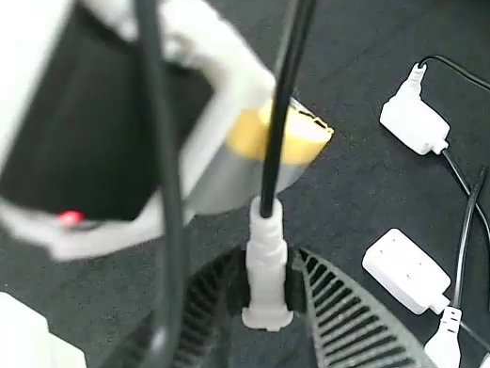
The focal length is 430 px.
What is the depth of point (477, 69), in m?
0.384
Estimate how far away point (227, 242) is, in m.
0.293
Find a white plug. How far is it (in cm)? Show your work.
Location: (265, 284)
Endpoints: (246, 262), (286, 265)
Size in the image = sqrt((286 - 246)**2 + (265 - 262)**2) = 40 px
Real size ~ 1.2 cm
Distance = focal length * real size / size in the image = 430 * 1.2 / 40 = 12.9 cm
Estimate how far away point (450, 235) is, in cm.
29.4
